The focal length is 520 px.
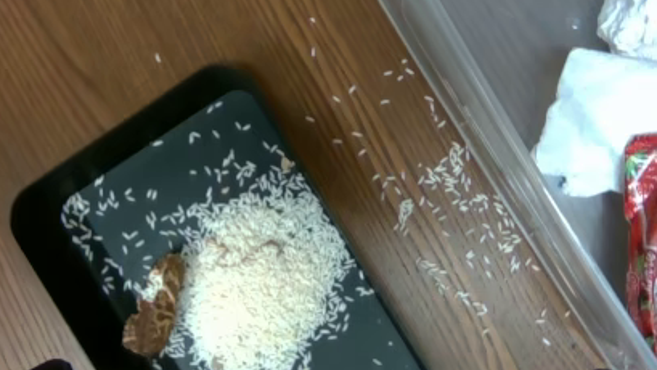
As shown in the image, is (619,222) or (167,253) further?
(167,253)

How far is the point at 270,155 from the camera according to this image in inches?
13.96

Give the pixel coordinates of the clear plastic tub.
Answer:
(514, 34)

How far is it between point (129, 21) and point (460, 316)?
30.3 centimetres

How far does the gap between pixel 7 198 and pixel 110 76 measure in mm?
118

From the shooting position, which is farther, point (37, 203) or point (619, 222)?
point (37, 203)

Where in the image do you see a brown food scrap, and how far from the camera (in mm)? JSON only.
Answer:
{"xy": [151, 314], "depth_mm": 346}

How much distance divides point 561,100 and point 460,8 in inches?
3.49

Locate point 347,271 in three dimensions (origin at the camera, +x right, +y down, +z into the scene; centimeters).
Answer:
(1.3, 5.8, 35.2)

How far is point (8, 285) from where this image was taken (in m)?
0.380

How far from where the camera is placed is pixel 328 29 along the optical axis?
35.0 centimetres

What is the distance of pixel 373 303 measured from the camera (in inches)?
13.83

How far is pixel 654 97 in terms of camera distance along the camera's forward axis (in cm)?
29.3

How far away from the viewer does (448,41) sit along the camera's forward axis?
0.839ft

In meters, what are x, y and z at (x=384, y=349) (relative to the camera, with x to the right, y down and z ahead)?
(0.038, 0.113, 0.352)

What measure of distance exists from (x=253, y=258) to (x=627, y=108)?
9.79 inches

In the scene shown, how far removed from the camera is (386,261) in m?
0.352

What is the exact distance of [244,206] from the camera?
357mm
